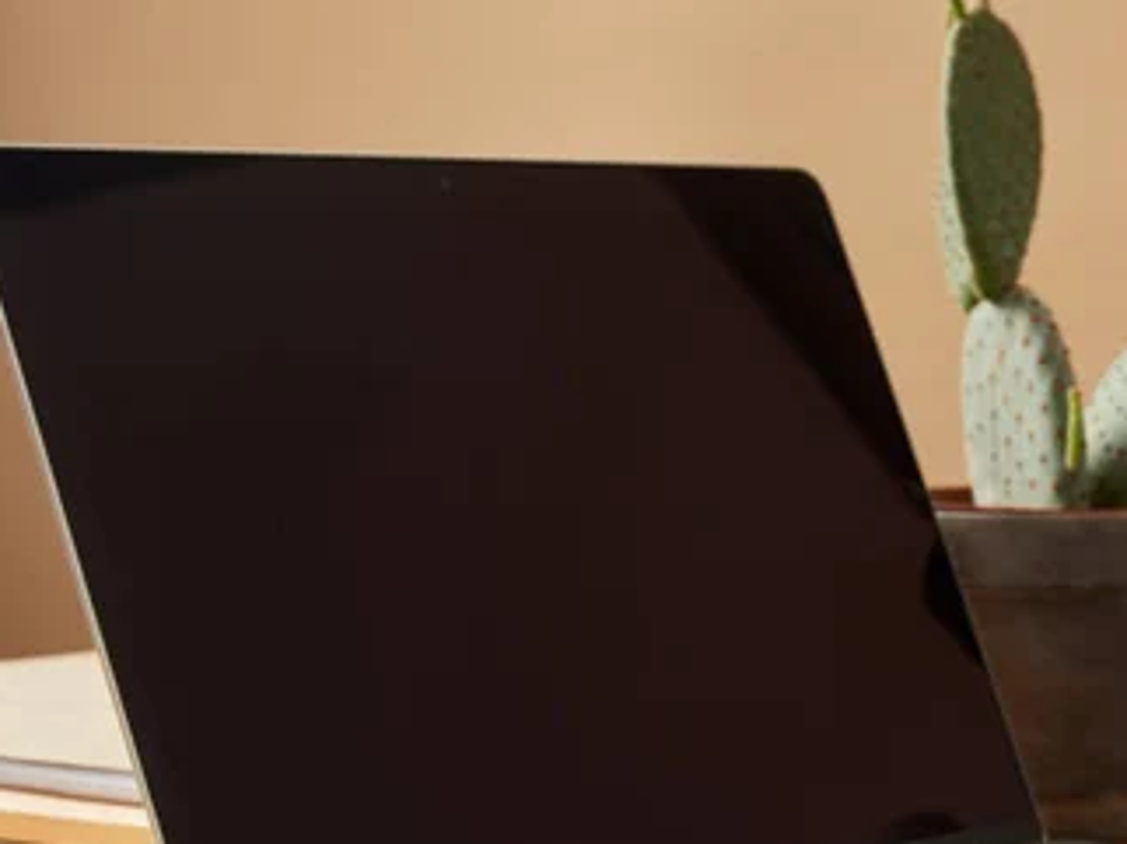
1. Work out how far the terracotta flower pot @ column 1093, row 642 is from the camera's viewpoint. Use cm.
The terracotta flower pot @ column 1093, row 642 sits about 125.9 cm away.
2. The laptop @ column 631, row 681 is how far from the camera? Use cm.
Its depth is about 111.3 cm.
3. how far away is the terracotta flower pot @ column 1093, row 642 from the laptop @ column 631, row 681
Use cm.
Best guess: 19.2 cm.
